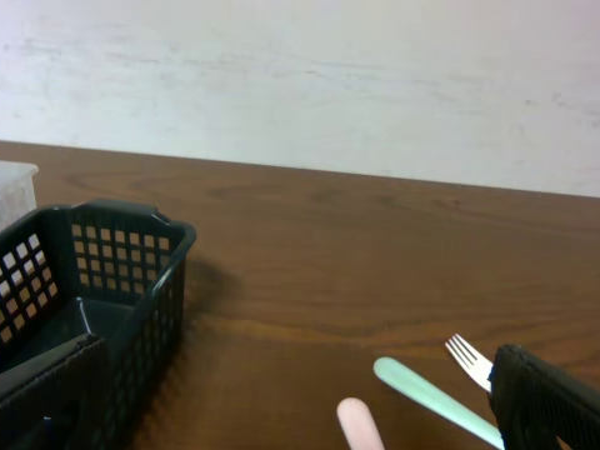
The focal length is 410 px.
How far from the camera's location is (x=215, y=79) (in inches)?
21.14

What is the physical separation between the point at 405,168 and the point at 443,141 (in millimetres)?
62

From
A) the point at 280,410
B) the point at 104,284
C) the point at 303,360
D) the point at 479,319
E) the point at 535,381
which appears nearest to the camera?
the point at 535,381

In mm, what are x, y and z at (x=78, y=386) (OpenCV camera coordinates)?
(-46, 34, 84)

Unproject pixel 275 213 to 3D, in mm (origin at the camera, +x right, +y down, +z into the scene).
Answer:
(-30, -15, 499)

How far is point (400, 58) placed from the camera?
512mm

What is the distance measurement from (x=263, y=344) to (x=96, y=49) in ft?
1.497

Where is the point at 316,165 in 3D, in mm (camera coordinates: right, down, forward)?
(25, -88, 599)

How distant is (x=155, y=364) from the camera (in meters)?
0.277

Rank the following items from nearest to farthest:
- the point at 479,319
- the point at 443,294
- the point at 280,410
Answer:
the point at 280,410
the point at 479,319
the point at 443,294

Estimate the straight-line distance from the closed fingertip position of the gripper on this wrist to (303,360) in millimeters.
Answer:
223

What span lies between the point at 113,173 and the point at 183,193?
11.7cm

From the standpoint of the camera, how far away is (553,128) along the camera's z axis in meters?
0.550

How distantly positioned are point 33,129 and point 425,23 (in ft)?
1.878

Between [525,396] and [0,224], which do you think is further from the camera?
[0,224]

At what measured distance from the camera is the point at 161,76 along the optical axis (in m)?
0.541

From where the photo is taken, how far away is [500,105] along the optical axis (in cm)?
53.8

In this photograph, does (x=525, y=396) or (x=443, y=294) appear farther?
(x=443, y=294)

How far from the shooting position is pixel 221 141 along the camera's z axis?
585 mm

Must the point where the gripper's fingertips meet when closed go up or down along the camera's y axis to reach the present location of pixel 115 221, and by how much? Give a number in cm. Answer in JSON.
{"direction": "up", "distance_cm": 3.7}

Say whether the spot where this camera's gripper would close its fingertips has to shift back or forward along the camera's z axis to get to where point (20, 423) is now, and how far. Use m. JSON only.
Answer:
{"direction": "back", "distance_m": 0.027}

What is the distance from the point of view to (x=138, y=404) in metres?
0.259

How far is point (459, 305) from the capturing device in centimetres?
37.5

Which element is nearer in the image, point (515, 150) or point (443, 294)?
point (443, 294)

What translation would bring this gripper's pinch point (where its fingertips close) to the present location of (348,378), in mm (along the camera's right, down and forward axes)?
(36, 78, 202)

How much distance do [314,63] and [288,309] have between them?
0.328 m

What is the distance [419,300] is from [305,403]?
155mm
